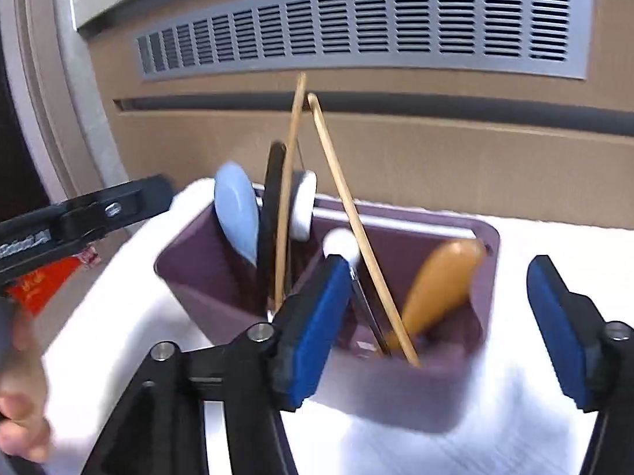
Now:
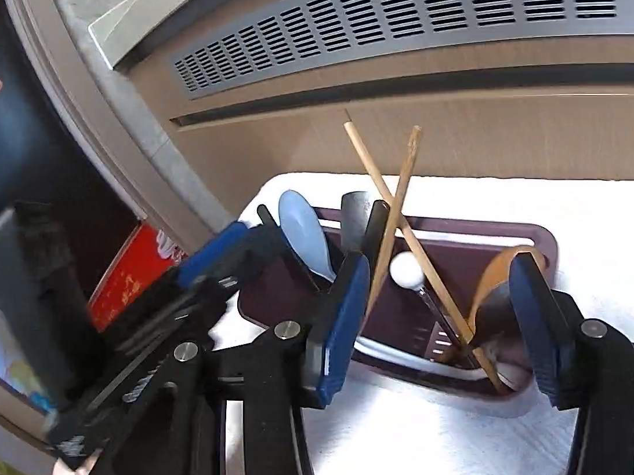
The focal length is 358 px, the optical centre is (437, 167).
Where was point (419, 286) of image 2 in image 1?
[354, 275]
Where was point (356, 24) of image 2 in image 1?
[327, 32]
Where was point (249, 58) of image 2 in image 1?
[214, 47]
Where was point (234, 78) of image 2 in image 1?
[192, 66]
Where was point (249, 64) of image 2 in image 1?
[211, 53]
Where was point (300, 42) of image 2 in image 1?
[268, 40]
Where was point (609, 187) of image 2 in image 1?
[539, 227]
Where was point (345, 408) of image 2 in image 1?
hidden
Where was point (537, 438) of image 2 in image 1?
[467, 458]
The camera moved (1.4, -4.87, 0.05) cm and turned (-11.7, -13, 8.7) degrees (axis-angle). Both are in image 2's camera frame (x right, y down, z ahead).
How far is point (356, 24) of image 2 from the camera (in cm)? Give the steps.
Same point in image 1: (327, 32)
Lens distortion: too large to triangulate
Estimated depth ≈ 29.1 cm
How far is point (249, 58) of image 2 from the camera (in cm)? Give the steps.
Same point in image 1: (214, 47)
Lens distortion: too large to triangulate
Estimated depth ≈ 35.9 cm
